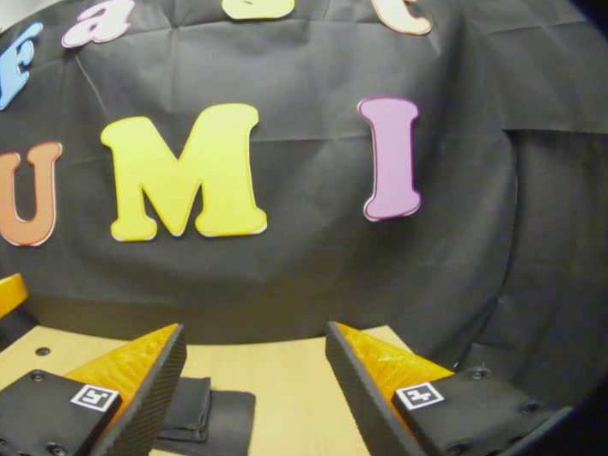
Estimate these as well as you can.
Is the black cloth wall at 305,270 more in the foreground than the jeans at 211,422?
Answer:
no
